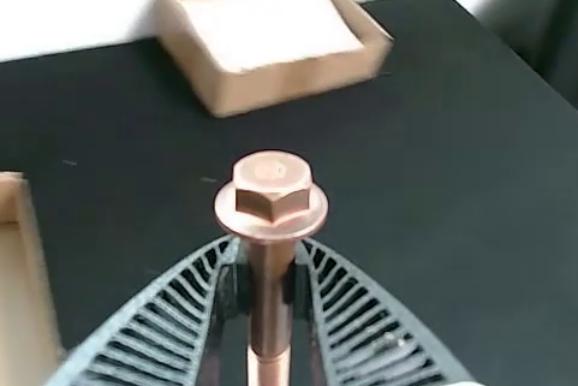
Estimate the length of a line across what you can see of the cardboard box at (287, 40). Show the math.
True size ≈ 20.4 cm
Opposite edges: (173, 56), (381, 28)
Size in the image = √((381 - 173)² + (56 - 28)²) = 210 px
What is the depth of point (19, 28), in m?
0.427
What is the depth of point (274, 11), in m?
0.533
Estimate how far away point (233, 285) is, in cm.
12.0
